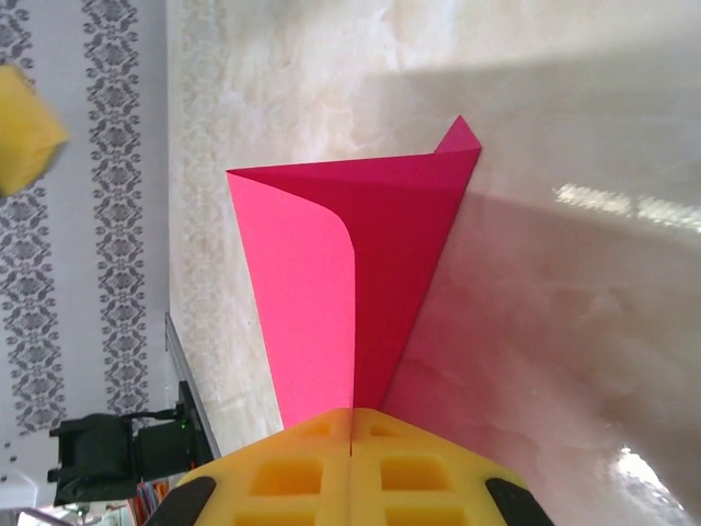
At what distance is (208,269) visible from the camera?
1.384ft

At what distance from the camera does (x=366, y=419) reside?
0.084m

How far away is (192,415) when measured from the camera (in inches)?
19.94

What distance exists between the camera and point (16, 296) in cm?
64.2

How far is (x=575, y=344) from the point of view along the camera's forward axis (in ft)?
0.311

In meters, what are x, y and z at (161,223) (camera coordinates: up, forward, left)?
(0.073, 0.706, 0.312)

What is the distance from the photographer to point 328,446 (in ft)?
0.239

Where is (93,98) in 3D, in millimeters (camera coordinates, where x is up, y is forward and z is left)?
(248, 624, 377)

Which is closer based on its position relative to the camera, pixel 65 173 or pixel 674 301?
pixel 674 301

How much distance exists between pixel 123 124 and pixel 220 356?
450mm

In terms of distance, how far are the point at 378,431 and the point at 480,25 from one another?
4.11 inches

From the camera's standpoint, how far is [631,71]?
3.23 inches

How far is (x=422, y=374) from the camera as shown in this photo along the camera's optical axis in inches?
5.57

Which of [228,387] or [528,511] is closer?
[528,511]

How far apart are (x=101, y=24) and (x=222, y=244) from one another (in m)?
0.472

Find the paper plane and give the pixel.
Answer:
[318,275]

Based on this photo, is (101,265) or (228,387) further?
(101,265)

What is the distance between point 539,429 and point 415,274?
5.0cm
